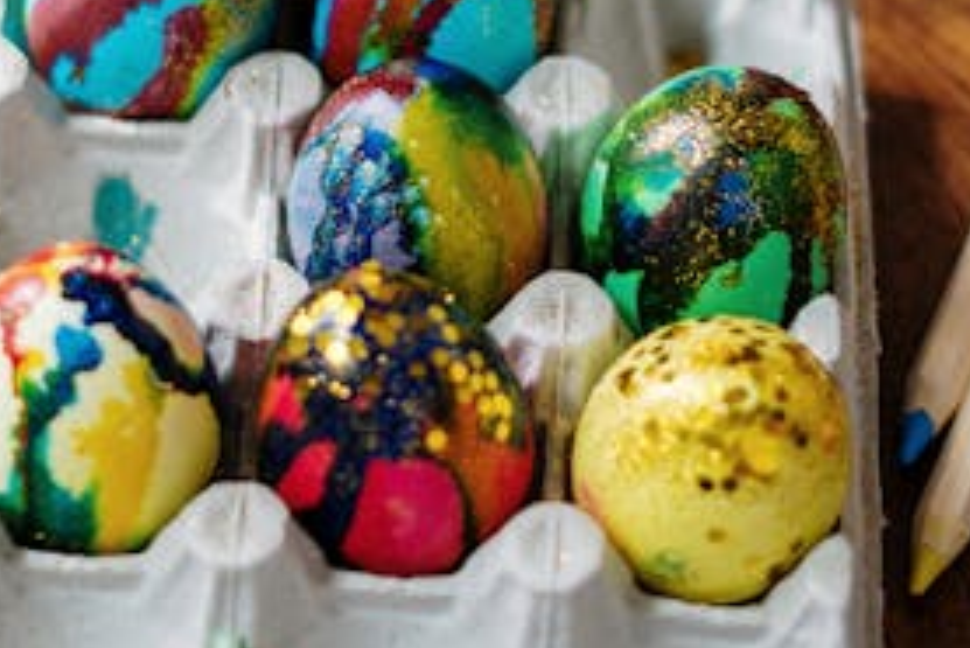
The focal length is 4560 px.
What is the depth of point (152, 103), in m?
0.802
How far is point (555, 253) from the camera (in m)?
0.787
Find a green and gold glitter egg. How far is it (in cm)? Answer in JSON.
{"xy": [716, 201], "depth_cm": 75.7}
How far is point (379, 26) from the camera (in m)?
0.793
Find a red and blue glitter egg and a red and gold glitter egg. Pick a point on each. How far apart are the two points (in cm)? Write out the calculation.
Red and blue glitter egg: at (82, 401), depth ≈ 72.3 cm
Red and gold glitter egg: at (393, 425), depth ≈ 72.3 cm
Offset in the image plane ≈ 5.0 cm
Depth offset = 72.3 - 72.3 = 0.0 cm
Total distance = √(offset in the image plane² + depth offset²) = √(5.0² + 0.0²) = 5.0 cm
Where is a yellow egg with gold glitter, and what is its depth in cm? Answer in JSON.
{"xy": [712, 457], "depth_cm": 72.1}
